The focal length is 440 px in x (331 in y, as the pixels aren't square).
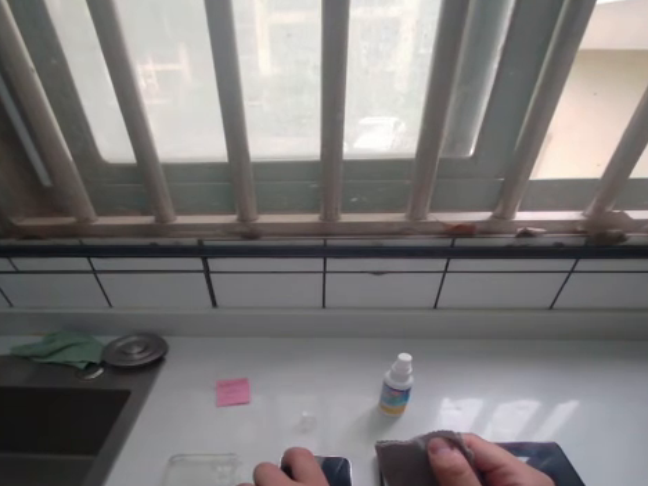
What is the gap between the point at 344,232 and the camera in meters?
0.538

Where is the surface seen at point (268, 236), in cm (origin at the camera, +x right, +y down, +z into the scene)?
(-6.9, -1.0, 54.4)

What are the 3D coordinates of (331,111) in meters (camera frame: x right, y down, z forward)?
(0.004, -0.169, 0.474)

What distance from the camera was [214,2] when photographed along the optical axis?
1.392 feet

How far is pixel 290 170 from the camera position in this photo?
518 mm

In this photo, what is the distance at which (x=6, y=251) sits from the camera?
21.43 inches

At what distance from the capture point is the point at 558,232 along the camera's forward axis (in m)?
0.542

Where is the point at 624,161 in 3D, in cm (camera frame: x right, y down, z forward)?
(30.6, -10.6, 51.3)

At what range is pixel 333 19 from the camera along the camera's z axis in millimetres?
432

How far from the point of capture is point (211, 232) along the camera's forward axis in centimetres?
54.3

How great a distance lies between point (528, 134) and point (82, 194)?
1.629ft

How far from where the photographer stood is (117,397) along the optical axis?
49.8 centimetres

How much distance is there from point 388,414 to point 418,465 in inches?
7.00

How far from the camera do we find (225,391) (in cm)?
49.8

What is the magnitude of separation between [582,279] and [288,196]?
0.399 m
